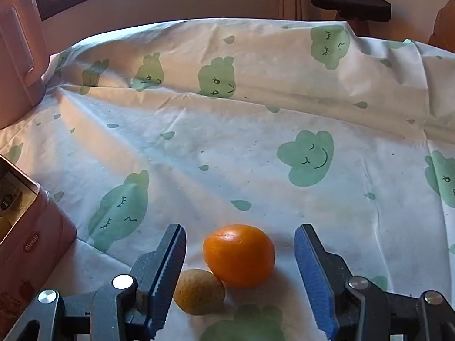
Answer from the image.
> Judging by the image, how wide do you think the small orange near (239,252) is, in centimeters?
About 3.7 centimetres.
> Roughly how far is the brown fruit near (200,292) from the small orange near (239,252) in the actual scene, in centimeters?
About 2.8 centimetres.
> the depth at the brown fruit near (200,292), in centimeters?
About 11.8 centimetres.
